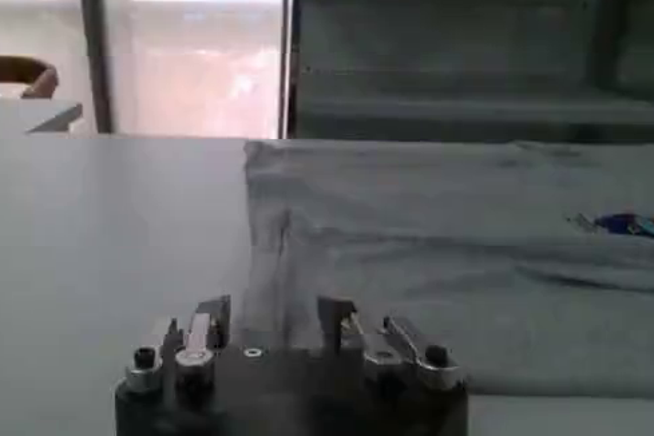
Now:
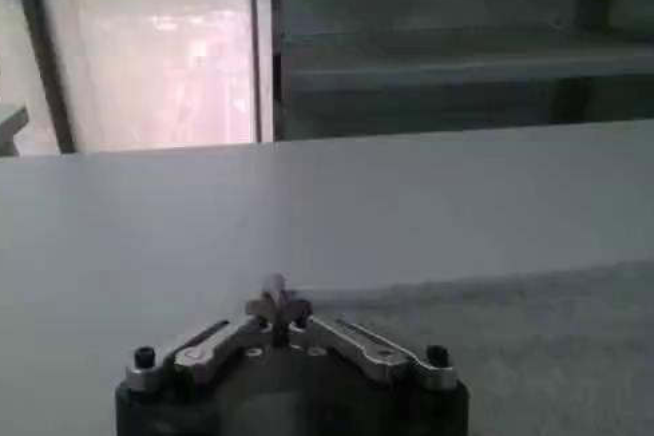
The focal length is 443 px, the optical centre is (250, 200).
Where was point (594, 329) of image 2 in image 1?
[445, 248]
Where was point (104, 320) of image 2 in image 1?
[127, 219]
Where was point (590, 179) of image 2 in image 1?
[502, 177]
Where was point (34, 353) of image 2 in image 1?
[81, 230]
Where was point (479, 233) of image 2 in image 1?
[398, 198]
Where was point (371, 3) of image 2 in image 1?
[390, 46]
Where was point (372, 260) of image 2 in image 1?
[314, 205]
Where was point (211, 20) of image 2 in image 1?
[247, 52]
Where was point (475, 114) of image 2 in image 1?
hidden
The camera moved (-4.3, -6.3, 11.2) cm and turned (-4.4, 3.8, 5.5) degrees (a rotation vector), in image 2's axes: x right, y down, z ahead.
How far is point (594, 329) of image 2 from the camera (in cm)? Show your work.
Match in image 1: (445, 248)
Lens distortion: small
Corrected for the turn = (445, 248) rotated by (4.4, -3.8, -5.5) degrees = (412, 196)
Disparity in x = 412 - 594 = -182 px
Pixels from centre = 412 - 250 = 162 px
Depth = (focal length × move right - pixels from centre × move ahead) / disparity = (443 × (-4.3) - 162 × 11.2) / (-182) = (-1904.9 - 1814.4) / (-182) = -3719.3 / (-182) = 20.4 cm
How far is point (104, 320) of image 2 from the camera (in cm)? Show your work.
Match in image 1: (127, 219)
Lens distortion: small
Corrected for the turn = (127, 219) rotated by (4.4, -3.8, -5.5) degrees = (96, 198)
Disparity in y = 198 - 320 = -122 px
Pixels from centre = 198 - 200 = -2 px
Depth = (focal length × move down - pixels from centre × move ahead) / disparity = (443 × (-6.3) - (-2) × 11.2) / (-122) = (-2790.9 - (-22.4)) / (-122) = -2768.5 / (-122) = 22.7 cm
